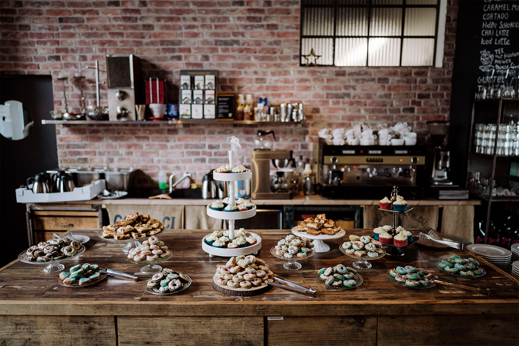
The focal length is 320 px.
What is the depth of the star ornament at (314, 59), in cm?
402.7
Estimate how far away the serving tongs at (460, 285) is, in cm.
160.6
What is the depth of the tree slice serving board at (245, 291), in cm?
152.2
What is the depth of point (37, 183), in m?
3.375
